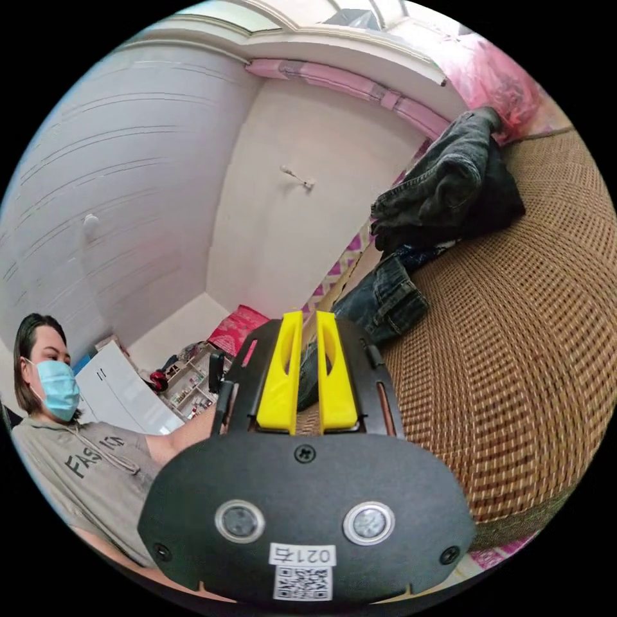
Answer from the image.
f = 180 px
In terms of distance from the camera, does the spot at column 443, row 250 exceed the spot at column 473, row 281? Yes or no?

Yes

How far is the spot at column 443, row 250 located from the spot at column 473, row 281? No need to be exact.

That's roughly 16cm.

